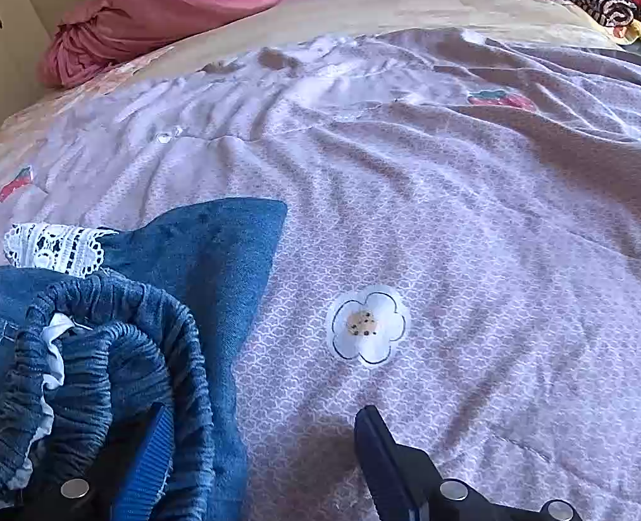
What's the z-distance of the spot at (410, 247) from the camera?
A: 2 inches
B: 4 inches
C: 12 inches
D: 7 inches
D
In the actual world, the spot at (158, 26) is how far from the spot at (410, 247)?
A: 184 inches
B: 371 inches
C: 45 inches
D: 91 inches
C
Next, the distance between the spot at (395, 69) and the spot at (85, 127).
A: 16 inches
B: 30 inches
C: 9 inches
A
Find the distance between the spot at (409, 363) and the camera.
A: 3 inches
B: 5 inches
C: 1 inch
B
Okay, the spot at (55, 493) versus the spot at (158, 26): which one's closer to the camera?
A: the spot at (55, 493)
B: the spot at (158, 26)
A
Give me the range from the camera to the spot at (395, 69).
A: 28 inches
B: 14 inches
B
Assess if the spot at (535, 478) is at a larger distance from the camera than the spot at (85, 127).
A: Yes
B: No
B
